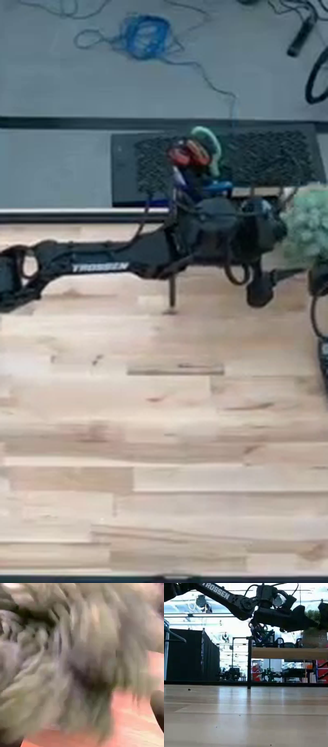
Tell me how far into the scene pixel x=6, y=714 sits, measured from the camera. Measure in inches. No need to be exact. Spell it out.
three inches
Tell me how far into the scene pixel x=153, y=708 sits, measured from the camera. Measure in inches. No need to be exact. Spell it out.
four inches
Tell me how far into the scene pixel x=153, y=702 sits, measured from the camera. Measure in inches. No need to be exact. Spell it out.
four inches
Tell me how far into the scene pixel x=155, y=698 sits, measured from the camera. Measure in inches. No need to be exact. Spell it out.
four inches
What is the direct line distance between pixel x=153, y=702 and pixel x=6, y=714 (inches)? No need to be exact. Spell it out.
three inches
